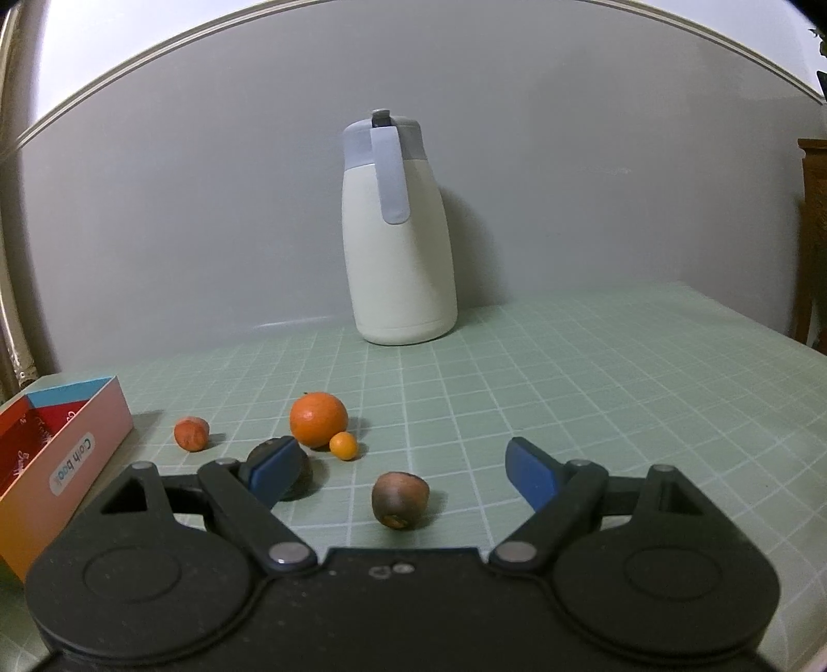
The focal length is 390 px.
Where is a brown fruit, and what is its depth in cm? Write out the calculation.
Pixel: (400, 495)
Edge pixels: (371, 494), (426, 506)
Span in the image = √((426 − 371)² + (506 − 494)²) = 56 px
Actual span ≈ 2.9 cm
Depth = focal length × actual span ÷ span in the image = 390 × 2.9 ÷ 56 = 20.2 cm
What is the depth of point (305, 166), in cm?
50.0
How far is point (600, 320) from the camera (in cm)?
45.0
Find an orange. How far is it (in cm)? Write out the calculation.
Pixel: (317, 414)
Edge pixels: (300, 397), (332, 438)
Span in the image = √((332 − 300)² + (438 − 397)²) = 52 px
Actual span ≈ 3.7 cm
Depth = focal length × actual span ÷ span in the image = 390 × 3.7 ÷ 52 = 27.8 cm
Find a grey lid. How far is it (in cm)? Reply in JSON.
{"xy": [357, 134], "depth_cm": 37.9}
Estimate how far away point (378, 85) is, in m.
0.458
